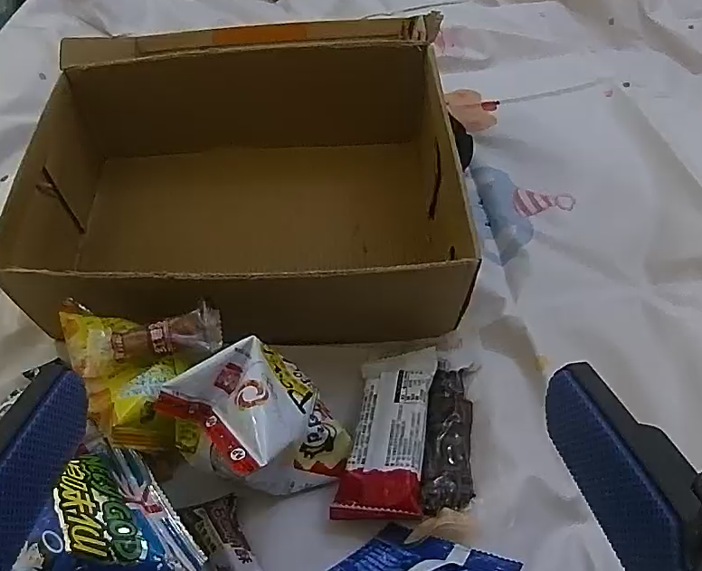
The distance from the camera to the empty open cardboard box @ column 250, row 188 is 43.0 cm.
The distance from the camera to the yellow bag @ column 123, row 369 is 26.9 cm.
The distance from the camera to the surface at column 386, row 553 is 23.5 cm.
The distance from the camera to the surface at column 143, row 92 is 38.7 cm.
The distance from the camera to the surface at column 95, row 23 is 68.6 cm.
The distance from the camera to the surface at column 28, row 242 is 32.4 cm.
